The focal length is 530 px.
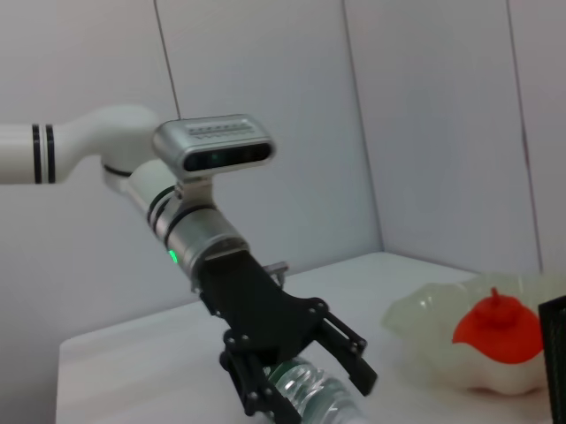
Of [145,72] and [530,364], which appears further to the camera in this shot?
[145,72]

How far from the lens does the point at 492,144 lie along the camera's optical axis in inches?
28.34

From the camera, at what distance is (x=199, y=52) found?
0.893m

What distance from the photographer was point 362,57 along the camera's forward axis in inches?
37.96

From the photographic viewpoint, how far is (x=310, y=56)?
966mm

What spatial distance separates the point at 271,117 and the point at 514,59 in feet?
1.388

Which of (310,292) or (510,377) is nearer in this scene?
(510,377)

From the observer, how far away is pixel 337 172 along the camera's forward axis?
1007 mm

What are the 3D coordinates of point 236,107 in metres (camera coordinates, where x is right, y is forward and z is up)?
(-0.090, 0.924, 0.183)

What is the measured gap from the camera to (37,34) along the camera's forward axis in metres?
0.802

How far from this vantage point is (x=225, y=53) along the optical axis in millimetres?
909

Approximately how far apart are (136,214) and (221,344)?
0.968ft

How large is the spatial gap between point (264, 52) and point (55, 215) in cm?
43.8

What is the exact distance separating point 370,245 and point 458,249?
0.233 meters

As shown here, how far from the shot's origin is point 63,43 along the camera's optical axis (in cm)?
81.6

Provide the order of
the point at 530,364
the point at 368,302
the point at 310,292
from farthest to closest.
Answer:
the point at 310,292 → the point at 368,302 → the point at 530,364

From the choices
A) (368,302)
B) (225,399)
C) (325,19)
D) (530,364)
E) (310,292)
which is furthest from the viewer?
(325,19)

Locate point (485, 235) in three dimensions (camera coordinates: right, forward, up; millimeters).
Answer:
(282, 771, -32)

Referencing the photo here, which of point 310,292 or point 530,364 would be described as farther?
point 310,292

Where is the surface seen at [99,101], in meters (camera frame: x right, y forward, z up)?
(-0.295, 0.841, 0.175)

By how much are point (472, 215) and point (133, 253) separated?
1.752ft

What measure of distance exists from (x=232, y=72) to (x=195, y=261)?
0.561 m

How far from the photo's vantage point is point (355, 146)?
3.331 feet
